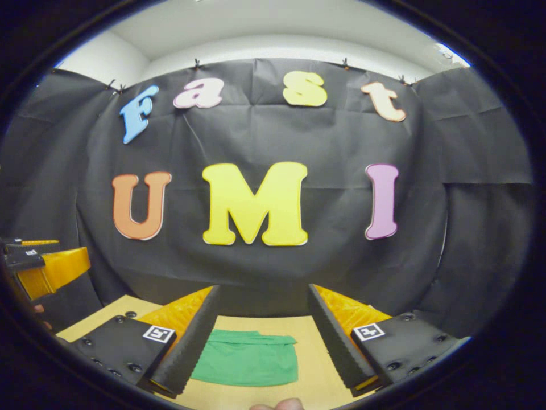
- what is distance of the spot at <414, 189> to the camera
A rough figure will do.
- Depth: 24 inches.
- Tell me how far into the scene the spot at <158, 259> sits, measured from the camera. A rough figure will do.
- It's 22 inches away.
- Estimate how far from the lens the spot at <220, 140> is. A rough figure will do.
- The spot at <220, 140> sits about 24 inches away.
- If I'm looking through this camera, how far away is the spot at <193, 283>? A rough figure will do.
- About 22 inches from the camera.
